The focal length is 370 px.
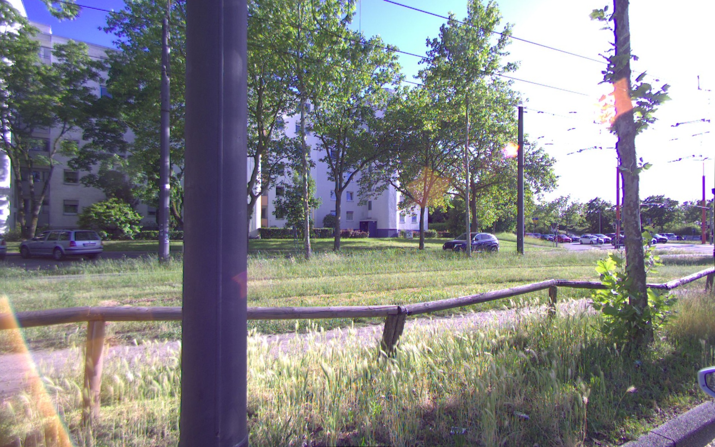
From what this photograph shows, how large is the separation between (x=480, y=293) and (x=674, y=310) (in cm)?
321

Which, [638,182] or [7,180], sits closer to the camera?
[638,182]

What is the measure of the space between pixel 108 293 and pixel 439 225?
63399 mm

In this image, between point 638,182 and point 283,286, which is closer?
point 638,182

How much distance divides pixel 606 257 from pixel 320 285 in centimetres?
571

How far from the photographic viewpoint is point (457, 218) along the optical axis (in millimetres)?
49607

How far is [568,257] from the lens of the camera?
17741mm

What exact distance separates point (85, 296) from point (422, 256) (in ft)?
36.5

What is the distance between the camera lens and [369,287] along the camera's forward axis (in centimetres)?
871

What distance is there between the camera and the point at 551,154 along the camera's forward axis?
104 ft

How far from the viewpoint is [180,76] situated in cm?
181

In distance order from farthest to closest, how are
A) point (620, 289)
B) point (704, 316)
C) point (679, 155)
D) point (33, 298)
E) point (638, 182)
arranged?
point (679, 155) > point (33, 298) > point (704, 316) > point (620, 289) > point (638, 182)

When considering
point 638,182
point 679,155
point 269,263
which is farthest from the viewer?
point 679,155

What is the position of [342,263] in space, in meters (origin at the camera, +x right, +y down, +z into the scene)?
(-0.61, 1.25, 12.76)

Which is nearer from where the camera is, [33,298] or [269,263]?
[33,298]

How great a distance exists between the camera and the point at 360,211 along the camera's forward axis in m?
54.2

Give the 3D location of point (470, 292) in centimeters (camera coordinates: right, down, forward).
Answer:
(226, 131, 752)

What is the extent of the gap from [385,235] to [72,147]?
31.4 metres

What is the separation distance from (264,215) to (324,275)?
3728cm

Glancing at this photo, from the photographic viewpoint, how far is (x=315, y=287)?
828 cm

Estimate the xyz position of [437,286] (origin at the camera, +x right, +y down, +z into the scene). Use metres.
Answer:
(1.84, 1.38, 8.75)

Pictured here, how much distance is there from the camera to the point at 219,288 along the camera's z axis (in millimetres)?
7740

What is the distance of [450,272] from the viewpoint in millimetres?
10924
